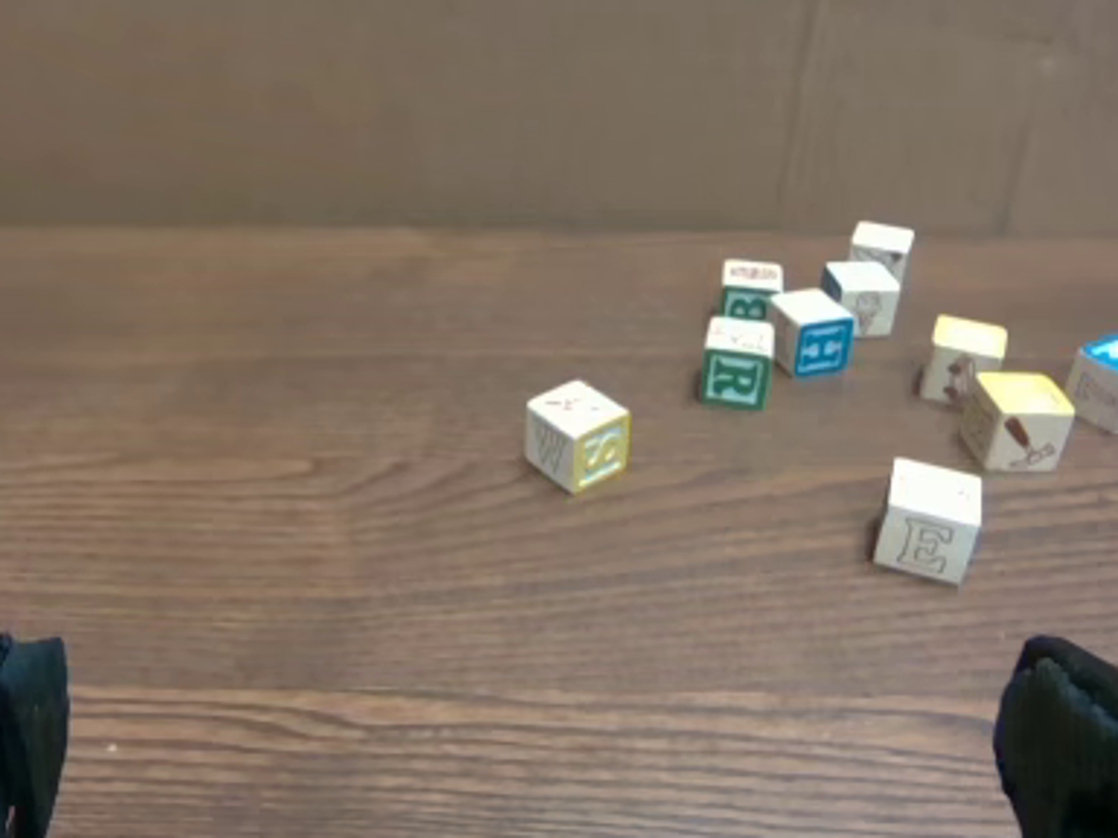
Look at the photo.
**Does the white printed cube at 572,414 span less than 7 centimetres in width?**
yes

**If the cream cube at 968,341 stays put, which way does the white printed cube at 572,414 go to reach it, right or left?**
right

